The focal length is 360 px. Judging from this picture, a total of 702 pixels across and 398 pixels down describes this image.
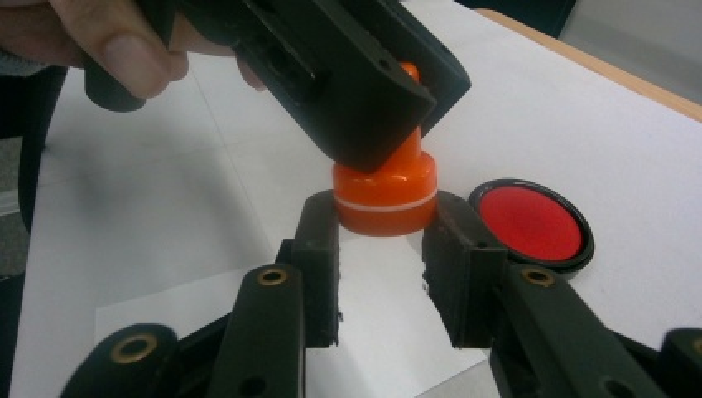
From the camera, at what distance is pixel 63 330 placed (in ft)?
0.495

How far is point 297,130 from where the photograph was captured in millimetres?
265

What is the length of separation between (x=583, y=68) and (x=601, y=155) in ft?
0.548

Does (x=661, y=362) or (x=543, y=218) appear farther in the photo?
(x=543, y=218)

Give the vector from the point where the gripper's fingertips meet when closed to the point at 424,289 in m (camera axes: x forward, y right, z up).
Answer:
(0.065, 0.028, -0.036)

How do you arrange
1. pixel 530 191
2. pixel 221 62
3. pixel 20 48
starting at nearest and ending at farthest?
pixel 20 48, pixel 530 191, pixel 221 62

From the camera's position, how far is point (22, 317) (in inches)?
6.07

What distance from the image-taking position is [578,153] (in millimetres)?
270

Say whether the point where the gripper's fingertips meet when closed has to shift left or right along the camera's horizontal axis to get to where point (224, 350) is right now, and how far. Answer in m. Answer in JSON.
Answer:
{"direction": "left", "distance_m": 0.027}

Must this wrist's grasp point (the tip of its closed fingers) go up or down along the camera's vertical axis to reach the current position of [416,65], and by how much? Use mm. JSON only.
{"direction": "up", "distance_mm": 42}

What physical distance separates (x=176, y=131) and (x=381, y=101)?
0.727 ft

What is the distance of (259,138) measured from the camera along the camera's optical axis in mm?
255

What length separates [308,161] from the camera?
24.1cm

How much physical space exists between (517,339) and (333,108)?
5.9 centimetres

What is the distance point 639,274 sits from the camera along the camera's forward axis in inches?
7.59

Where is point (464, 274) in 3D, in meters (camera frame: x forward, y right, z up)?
(0.074, 0.024, -0.015)

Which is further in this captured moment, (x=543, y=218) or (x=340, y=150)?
(x=543, y=218)

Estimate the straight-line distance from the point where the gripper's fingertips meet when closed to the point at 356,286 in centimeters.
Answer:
7.2

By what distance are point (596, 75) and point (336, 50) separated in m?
0.413

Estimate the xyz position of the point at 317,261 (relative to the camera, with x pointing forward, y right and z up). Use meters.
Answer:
(0.074, -0.007, -0.013)

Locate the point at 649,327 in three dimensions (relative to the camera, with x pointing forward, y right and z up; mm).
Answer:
(171, 144, -61)

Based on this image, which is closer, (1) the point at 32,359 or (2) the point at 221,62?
(1) the point at 32,359

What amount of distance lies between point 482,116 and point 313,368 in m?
0.240

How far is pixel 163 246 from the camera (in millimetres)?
185

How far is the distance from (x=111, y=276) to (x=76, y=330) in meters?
0.027

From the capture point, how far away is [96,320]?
0.155 meters

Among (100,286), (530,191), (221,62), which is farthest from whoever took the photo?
(221,62)
